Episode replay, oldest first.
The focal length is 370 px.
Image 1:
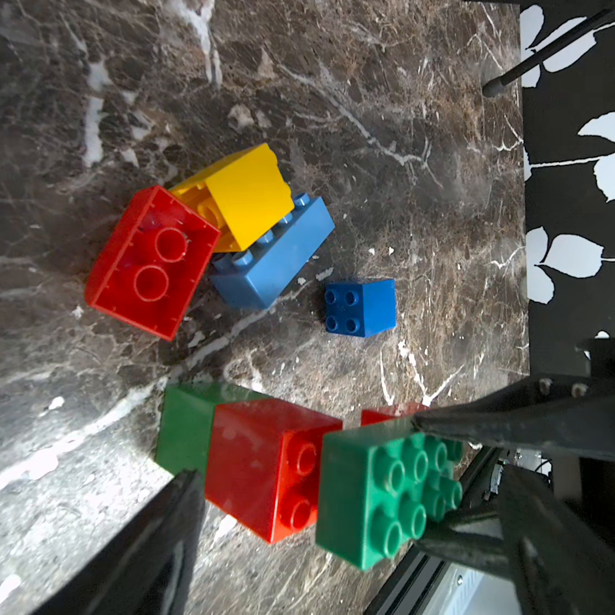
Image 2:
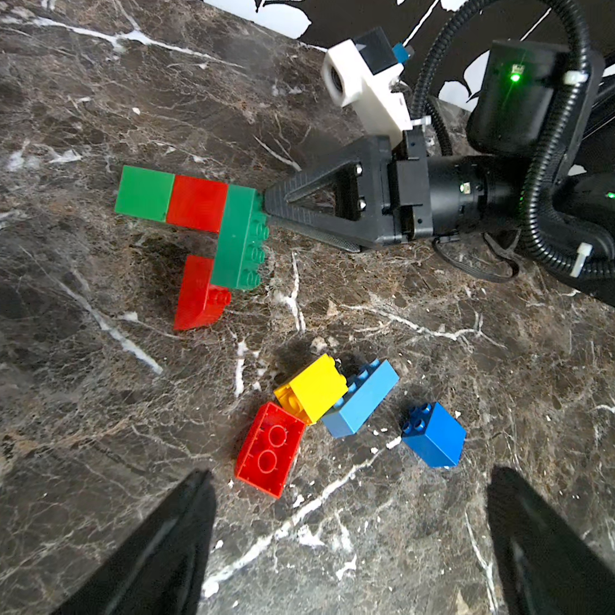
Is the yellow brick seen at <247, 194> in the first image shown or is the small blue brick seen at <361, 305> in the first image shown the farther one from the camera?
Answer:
the small blue brick
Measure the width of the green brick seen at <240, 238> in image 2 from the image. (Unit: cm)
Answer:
That'd be about 2.8 cm.
